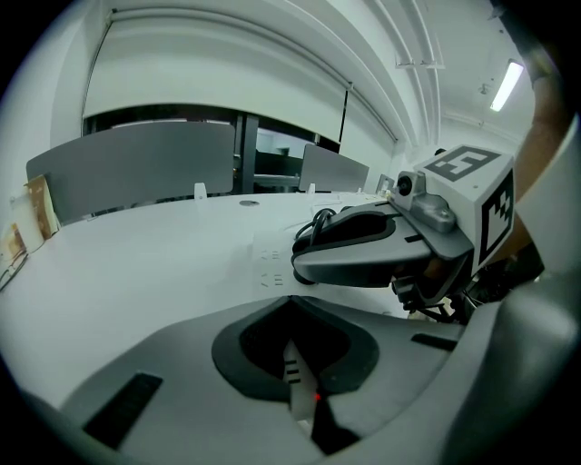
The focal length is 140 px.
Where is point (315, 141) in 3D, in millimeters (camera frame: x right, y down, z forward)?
(215, -734, 977)

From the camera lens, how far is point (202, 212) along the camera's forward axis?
13.33 inches

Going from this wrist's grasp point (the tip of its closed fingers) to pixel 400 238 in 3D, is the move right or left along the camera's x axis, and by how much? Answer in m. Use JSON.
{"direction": "right", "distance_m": 0.073}

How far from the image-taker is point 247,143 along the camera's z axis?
698 millimetres

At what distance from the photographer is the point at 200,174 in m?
0.387

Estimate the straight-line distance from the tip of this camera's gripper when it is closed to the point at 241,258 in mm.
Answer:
127

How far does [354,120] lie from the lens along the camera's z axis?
41.81 inches

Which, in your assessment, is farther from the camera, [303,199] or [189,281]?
[303,199]

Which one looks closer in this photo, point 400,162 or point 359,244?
point 359,244

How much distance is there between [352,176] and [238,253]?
1.011 metres

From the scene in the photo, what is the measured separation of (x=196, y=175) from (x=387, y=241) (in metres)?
0.511

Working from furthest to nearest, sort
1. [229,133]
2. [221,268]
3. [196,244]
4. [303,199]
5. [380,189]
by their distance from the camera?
[380,189], [303,199], [229,133], [196,244], [221,268]

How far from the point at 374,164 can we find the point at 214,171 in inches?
80.11

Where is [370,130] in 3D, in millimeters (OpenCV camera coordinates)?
(986, -1224, 1277)

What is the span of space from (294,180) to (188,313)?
3.751 feet

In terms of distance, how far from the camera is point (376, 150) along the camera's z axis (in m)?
1.520

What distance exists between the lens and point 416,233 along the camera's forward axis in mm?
80

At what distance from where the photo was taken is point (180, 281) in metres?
0.144

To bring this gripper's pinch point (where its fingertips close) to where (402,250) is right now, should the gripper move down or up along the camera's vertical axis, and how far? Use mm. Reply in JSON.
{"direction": "up", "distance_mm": 41}

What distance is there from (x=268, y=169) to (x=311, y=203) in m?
0.548

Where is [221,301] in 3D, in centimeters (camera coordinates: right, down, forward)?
(-7.6, 7.8, 13.6)

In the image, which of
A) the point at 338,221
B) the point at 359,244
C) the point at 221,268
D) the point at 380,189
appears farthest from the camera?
the point at 380,189

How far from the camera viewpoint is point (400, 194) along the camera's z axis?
0.107 m

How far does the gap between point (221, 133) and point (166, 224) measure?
0.333 meters

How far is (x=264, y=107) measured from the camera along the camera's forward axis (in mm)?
622

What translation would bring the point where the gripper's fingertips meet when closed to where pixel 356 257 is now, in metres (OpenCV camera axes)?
(0.038, -0.036, -0.024)
